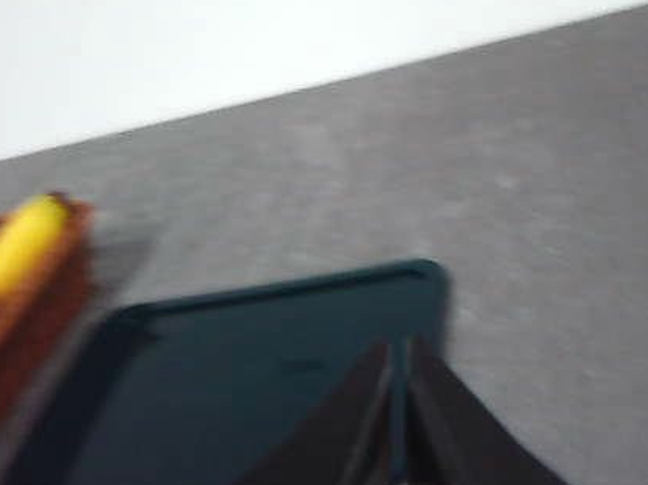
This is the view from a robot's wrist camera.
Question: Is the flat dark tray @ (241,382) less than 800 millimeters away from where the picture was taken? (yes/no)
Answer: yes

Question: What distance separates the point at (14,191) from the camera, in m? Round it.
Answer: About 0.85 meters.

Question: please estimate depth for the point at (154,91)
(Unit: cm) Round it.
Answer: I'd say 84 centimeters.

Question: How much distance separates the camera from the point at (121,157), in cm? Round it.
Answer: It's roughly 82 centimeters from the lens.

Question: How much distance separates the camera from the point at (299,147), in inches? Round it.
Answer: I'd say 27 inches.

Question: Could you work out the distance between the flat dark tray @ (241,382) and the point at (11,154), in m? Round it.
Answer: 0.64 meters

